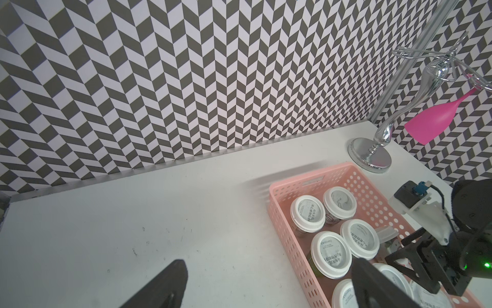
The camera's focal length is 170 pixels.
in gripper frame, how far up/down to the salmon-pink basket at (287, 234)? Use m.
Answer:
down by 0.171 m
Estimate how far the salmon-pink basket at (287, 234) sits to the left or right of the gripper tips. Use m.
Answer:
right by 0.051 m
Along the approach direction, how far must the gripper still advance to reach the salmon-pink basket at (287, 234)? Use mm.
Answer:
about 175 mm
